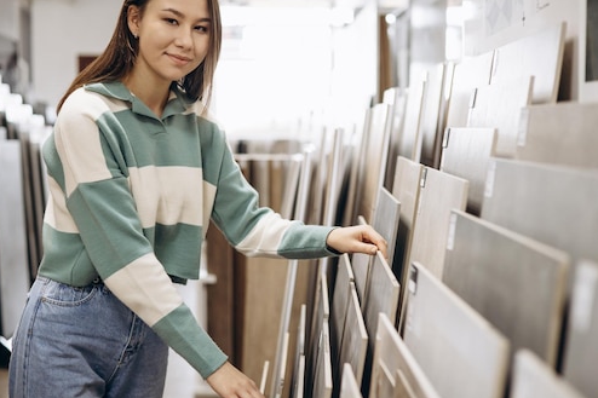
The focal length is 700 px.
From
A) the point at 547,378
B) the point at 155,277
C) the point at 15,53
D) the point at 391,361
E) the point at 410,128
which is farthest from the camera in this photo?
the point at 15,53

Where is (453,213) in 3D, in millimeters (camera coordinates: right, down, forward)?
(254, 24, 1159)

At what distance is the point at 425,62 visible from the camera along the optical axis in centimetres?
496

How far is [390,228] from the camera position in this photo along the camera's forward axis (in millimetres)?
1543

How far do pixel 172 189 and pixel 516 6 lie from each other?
3.00 ft

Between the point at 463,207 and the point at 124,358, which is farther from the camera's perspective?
the point at 124,358

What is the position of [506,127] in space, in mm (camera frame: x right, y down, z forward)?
(400, -138, 1357)

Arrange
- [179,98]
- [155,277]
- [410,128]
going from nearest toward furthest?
[155,277], [179,98], [410,128]

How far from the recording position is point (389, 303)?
3.87 ft

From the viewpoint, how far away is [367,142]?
8.49ft

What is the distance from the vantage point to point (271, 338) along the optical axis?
3.14 metres

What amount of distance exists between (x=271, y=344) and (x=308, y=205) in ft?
2.12

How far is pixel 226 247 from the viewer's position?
10.6 feet

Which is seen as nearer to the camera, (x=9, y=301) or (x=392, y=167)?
(x=392, y=167)

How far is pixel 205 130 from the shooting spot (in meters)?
1.62

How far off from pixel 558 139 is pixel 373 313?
497 millimetres

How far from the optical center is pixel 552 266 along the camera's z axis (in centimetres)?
77

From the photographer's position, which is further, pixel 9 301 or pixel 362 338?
pixel 9 301

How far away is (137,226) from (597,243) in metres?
0.86

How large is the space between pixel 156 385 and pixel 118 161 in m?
0.56

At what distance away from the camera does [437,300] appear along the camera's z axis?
95 cm

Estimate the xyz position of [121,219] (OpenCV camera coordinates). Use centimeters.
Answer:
(-33, 4, 131)

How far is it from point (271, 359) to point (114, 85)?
1.96 meters
